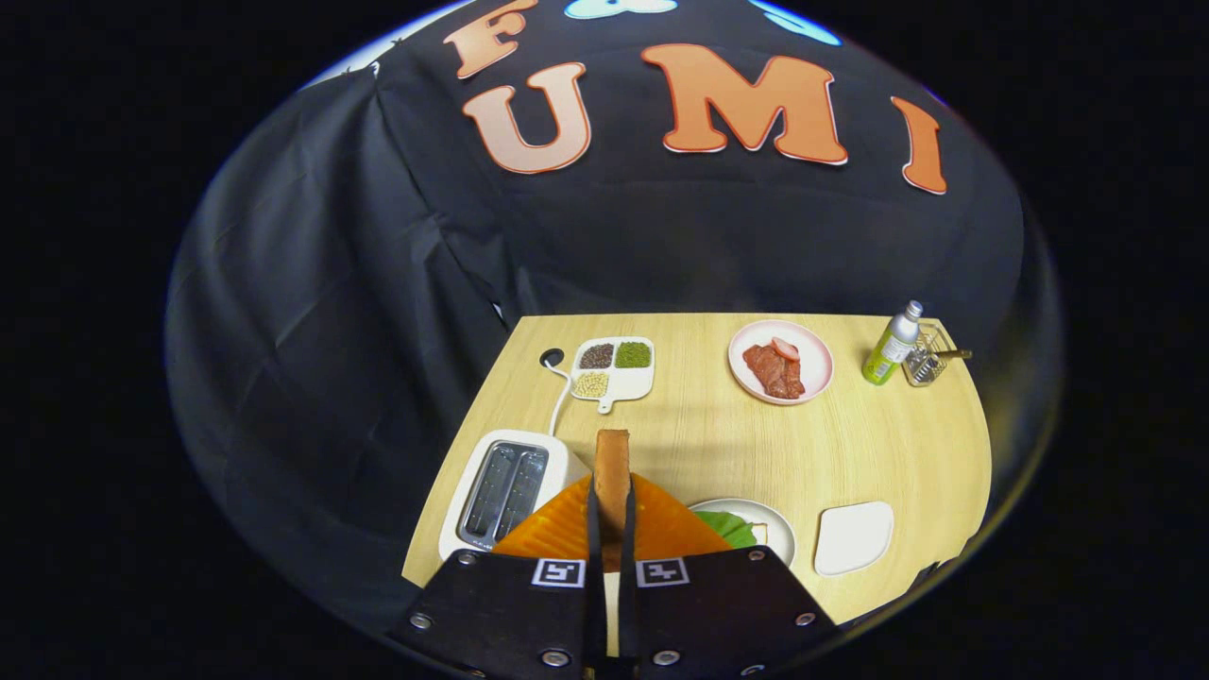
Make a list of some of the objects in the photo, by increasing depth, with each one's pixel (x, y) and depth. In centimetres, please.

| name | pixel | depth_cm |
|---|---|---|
| white plate | [781, 536] | 30.3 |
| white toaster | [508, 475] | 31.9 |
| green lettuce leaf | [734, 529] | 32.3 |
| red meat slice | [778, 375] | 50.0 |
| white plate | [817, 363] | 53.0 |
| white divided tray | [624, 384] | 57.8 |

